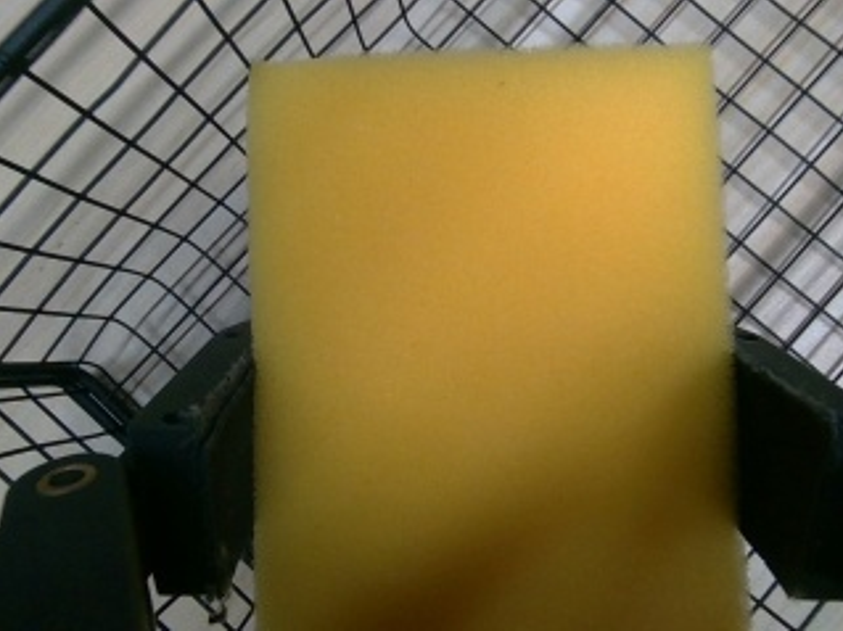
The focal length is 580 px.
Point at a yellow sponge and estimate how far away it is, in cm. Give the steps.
Location: (490, 326)
Endpoints: (255, 346), (728, 338)
Apparent span = sqrt((728 - 255)**2 + (346 - 338)**2) = 473 px
Actual span ~ 6.7 cm
Distance from the camera = focal length * actual span / apparent span = 580 * 6.7 / 473 = 8.2 cm
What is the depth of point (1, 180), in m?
0.151
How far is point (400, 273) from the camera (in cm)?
8.1
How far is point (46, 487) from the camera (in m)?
0.061
